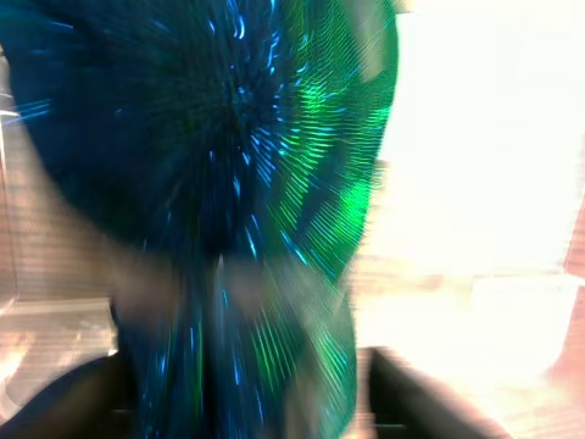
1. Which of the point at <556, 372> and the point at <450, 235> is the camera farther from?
The point at <556, 372>
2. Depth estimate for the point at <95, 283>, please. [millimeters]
196 millimeters
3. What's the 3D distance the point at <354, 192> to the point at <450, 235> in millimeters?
73 millimeters
